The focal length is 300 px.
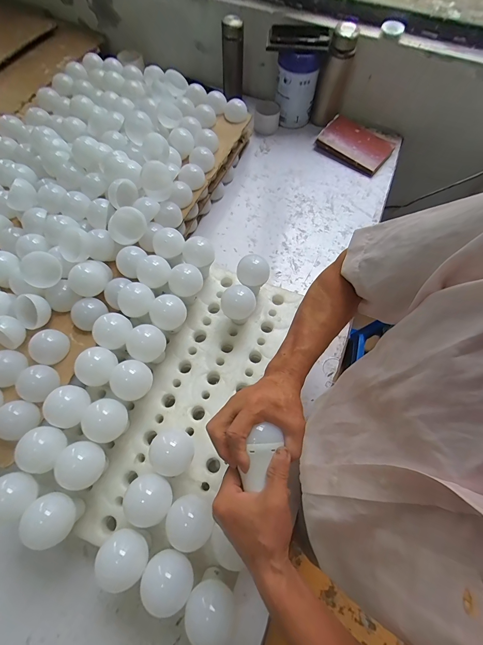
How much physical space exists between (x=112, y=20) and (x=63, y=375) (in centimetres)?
124.1

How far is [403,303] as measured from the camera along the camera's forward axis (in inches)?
12.61

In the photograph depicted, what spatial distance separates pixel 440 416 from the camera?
237 millimetres

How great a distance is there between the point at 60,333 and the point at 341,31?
40.66 inches

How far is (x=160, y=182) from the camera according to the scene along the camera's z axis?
26.11 inches

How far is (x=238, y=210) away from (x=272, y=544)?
2.533ft

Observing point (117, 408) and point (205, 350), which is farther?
point (205, 350)

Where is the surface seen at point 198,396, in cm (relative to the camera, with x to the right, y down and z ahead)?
(-8.0, 13.9, 56.1)

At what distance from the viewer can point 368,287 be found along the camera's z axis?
14.14 inches

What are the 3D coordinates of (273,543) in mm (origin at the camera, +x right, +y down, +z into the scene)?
(30, 206, 278)

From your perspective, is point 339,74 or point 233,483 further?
point 339,74

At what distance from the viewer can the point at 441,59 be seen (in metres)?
0.83

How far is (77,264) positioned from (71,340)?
0.15 metres

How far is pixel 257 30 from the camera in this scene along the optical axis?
2.902ft

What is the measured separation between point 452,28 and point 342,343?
0.93m

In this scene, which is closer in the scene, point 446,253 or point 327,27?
point 446,253

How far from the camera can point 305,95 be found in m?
0.89

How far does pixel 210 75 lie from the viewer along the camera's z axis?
1.08m

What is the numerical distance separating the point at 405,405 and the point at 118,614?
1.858 ft

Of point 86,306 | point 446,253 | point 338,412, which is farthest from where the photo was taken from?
point 86,306

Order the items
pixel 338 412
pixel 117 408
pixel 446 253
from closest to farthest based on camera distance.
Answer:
pixel 446 253 → pixel 338 412 → pixel 117 408

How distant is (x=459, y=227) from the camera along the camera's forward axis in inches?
10.12

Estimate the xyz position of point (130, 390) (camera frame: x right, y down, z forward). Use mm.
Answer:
(-181, 111, 485)
